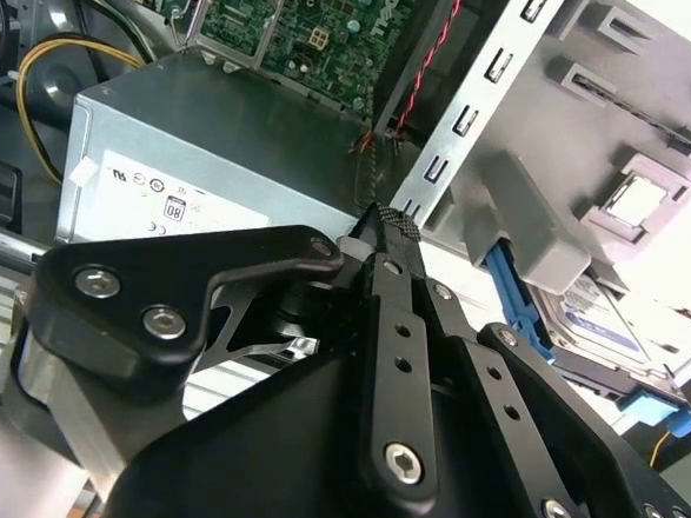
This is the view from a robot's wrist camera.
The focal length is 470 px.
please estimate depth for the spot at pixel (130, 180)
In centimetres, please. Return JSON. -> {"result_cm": 21.5}
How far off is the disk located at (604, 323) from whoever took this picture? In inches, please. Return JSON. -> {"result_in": 12.1}
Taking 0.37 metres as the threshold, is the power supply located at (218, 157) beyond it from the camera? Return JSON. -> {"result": false}
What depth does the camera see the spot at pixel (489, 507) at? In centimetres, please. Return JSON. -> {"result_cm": 7.0}
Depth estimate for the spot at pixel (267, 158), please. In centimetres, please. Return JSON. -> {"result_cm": 22.6}
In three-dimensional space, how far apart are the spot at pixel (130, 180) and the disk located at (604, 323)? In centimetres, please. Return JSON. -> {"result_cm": 29.7}
